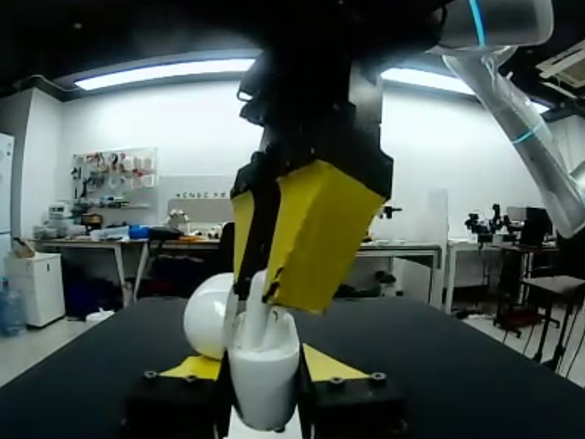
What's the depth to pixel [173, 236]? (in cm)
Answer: 256 cm
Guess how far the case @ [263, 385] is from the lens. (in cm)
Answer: 8 cm
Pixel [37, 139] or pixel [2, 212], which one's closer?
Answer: pixel [2, 212]
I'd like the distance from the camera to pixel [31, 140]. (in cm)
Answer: 251 cm
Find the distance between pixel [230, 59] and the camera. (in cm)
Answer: 262 cm
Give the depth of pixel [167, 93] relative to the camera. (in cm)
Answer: 315 cm
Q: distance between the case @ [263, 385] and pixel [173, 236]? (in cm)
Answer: 269 cm
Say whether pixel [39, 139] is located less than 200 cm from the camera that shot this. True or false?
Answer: false
